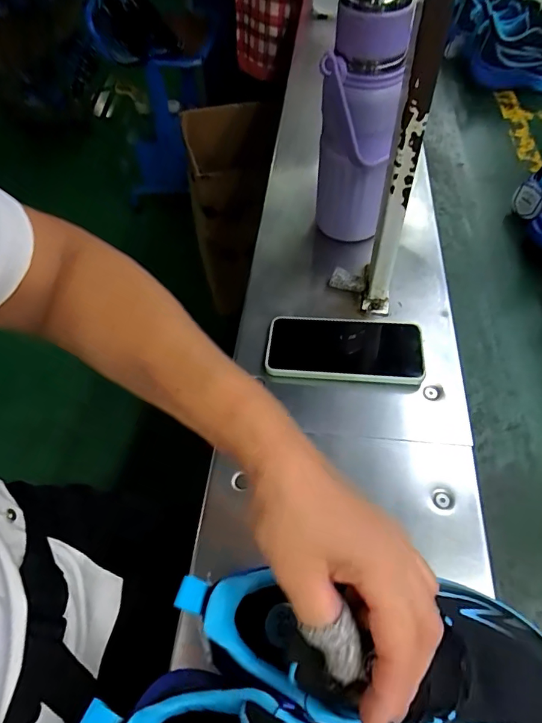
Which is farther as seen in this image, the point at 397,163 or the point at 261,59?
the point at 261,59

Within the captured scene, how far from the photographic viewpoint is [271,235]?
63.8 cm

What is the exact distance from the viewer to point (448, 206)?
2.162 ft

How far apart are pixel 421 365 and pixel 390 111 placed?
265 mm

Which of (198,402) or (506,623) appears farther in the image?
(506,623)

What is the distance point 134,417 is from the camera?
0.473 metres

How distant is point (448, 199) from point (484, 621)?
1.829 feet

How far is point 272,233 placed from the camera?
638 mm

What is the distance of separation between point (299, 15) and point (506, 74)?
61.2cm

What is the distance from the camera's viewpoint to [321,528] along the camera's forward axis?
0.694 ft

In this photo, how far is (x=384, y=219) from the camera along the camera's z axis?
45.4 cm

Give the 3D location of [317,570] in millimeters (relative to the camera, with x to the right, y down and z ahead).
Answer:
(22, 97, 214)

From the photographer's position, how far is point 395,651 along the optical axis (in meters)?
0.203

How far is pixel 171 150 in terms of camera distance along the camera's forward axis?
57.47 inches

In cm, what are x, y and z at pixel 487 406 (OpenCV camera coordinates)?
(22.1, 4.6, 46.7)

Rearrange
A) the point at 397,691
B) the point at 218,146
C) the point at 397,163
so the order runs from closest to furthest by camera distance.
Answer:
the point at 397,691
the point at 397,163
the point at 218,146

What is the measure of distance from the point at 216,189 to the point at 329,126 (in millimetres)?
646

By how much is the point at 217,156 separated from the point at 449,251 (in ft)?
2.432

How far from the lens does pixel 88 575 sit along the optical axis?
381 mm

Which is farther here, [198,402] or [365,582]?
[198,402]

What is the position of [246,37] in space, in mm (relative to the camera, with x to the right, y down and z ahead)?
(-70, -920, 1289)

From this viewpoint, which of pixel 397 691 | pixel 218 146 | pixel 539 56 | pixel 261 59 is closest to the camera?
pixel 397 691

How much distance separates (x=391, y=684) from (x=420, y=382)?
0.299 m
